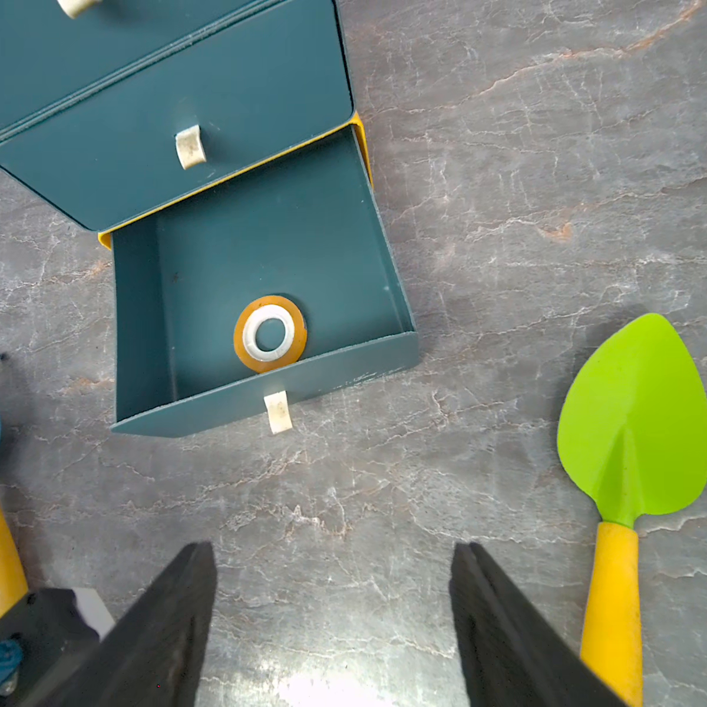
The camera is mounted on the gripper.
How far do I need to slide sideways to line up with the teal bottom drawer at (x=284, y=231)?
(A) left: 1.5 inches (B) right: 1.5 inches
A
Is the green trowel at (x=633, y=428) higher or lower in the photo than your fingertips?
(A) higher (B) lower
A
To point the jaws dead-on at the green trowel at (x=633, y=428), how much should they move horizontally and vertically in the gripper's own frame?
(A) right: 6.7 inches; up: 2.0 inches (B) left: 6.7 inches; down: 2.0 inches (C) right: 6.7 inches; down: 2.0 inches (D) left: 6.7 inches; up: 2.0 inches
C
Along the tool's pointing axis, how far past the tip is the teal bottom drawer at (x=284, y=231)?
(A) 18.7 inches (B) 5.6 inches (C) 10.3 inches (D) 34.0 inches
C
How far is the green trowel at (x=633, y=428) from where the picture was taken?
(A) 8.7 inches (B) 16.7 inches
A
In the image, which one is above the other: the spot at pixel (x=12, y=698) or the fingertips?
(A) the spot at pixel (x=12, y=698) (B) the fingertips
B
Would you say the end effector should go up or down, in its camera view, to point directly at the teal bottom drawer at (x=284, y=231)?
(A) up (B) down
A
